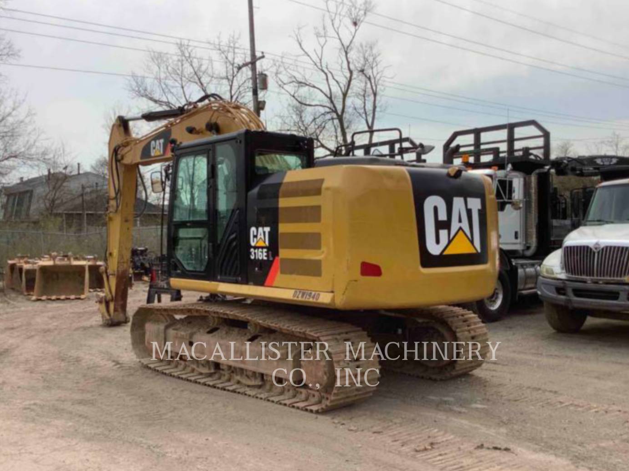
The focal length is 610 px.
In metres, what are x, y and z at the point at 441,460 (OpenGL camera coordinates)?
(0.90, -1.59, -4.33)

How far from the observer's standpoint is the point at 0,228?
2076 cm

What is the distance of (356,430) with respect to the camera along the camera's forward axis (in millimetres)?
5003

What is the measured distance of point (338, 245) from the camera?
16.5ft

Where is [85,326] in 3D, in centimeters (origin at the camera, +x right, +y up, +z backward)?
(-390, -156, -1042)

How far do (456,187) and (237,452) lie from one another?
120 inches

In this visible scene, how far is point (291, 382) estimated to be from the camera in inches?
227

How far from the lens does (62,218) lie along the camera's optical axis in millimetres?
28414

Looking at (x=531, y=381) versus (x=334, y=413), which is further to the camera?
(x=531, y=381)

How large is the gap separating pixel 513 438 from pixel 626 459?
79 cm

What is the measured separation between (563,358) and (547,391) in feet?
5.97

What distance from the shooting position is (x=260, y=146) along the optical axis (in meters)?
6.08

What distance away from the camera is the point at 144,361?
7393 millimetres

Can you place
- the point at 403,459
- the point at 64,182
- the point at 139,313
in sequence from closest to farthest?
the point at 403,459 → the point at 139,313 → the point at 64,182

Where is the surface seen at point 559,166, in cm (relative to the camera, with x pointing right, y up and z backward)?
(482, 135, -1208)

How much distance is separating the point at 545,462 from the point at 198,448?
2.50m

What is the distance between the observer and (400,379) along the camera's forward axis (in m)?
6.71

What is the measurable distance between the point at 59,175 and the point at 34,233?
19.0 m

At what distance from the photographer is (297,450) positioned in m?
4.54

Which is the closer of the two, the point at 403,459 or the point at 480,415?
the point at 403,459

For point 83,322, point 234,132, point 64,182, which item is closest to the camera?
point 234,132

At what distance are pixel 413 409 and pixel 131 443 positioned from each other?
8.12ft

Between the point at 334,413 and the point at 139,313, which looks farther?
the point at 139,313
